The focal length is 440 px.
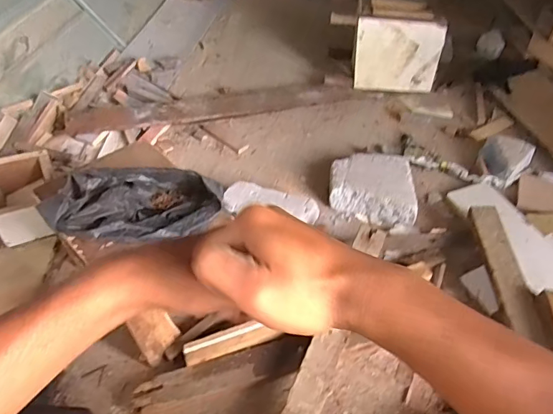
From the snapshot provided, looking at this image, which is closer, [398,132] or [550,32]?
[398,132]

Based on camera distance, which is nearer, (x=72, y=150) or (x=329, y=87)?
(x=72, y=150)

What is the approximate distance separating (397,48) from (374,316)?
1.21 meters

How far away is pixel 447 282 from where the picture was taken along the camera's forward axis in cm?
94.8

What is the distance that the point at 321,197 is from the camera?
109.5cm

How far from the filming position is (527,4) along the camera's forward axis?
1.61 metres

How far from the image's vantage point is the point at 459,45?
1.58m

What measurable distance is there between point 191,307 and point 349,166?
32.67 inches

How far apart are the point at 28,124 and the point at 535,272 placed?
1.28m

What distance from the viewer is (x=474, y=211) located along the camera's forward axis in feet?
3.19

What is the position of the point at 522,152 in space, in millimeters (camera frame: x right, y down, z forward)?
(642, -141, 1096)

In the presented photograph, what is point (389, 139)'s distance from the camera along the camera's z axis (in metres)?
1.25

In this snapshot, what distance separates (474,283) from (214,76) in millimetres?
1065

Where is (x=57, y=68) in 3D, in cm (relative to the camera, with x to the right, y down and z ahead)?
(-64.4, -41.0, 136.5)

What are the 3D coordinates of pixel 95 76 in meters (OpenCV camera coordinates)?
(-0.560, -0.410, 1.433)

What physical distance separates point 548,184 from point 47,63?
1443mm

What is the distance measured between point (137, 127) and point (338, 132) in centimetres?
55.9

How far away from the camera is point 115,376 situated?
32.00 inches

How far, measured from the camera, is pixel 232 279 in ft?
0.78

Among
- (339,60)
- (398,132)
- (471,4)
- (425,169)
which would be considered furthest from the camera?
(471,4)

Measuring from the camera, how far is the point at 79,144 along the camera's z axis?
123.0cm

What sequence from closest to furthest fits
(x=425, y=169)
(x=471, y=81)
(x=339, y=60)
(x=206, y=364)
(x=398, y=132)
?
1. (x=206, y=364)
2. (x=425, y=169)
3. (x=398, y=132)
4. (x=471, y=81)
5. (x=339, y=60)

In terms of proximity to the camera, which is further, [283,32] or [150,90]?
[283,32]
